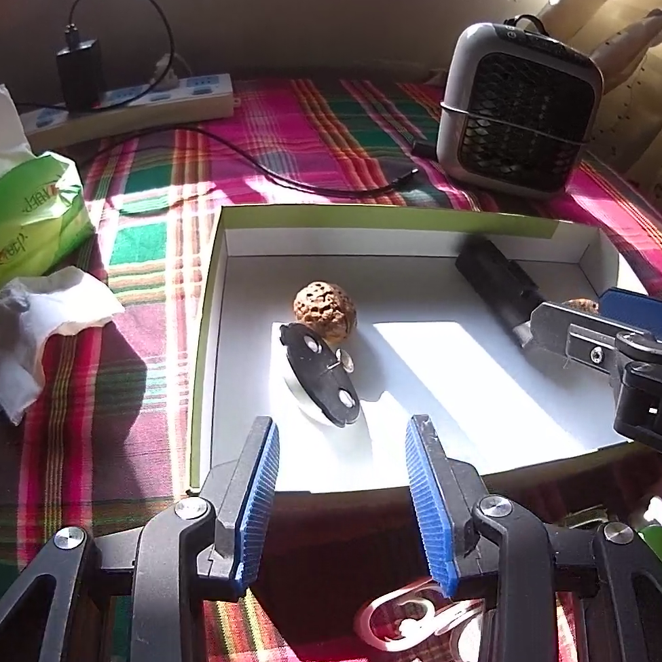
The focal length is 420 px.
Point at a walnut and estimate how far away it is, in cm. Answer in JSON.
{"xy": [324, 309], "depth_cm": 18.1}
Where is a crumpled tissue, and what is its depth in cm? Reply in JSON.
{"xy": [36, 328], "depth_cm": 15.6}
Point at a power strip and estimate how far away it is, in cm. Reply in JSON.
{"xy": [138, 104], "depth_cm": 32.0}
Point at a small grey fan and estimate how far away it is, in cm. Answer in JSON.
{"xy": [521, 121], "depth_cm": 25.7}
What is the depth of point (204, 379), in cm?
15.3
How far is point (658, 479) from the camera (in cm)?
16.2
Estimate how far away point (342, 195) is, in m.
0.277
